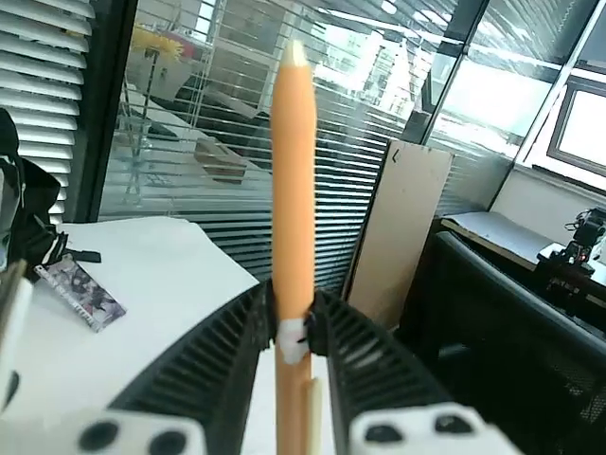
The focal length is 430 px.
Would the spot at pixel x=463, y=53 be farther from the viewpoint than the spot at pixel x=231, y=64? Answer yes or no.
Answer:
Yes.
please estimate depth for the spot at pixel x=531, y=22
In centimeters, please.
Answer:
It's 128.7 centimetres away.
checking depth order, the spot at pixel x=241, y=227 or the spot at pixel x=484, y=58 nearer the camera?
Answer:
The spot at pixel x=241, y=227, it seems.
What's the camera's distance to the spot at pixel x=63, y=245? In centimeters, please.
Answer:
Depth: 48.4 centimetres.
